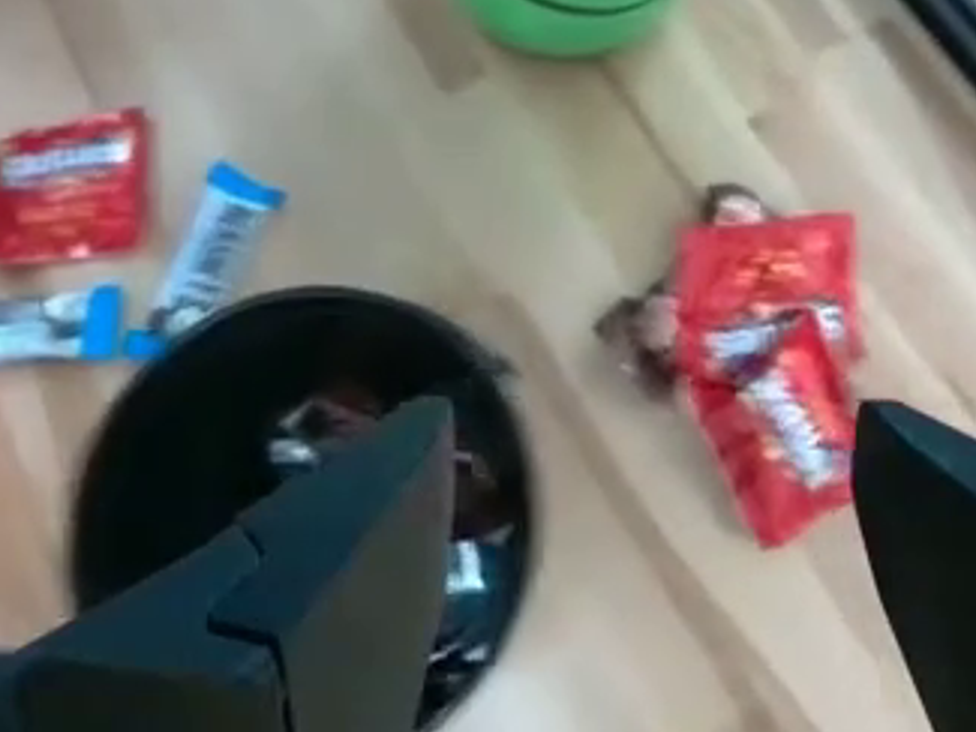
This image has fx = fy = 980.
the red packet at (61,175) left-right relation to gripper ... left
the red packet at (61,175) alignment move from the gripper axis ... left 0.253 meters; down 0.053 meters
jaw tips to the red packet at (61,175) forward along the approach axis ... 0.340 meters
